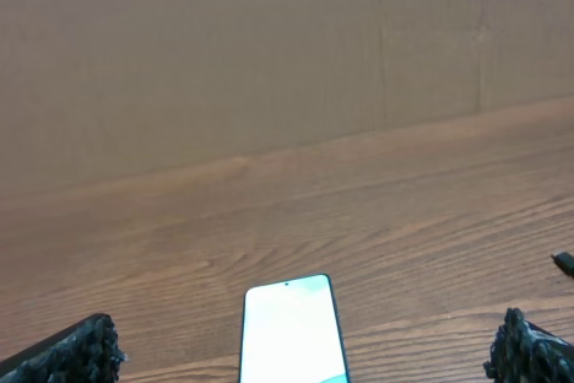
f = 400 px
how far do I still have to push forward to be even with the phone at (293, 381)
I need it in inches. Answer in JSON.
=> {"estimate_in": 4.4}
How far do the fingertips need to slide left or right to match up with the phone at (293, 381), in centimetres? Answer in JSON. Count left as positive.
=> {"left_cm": 1.2}
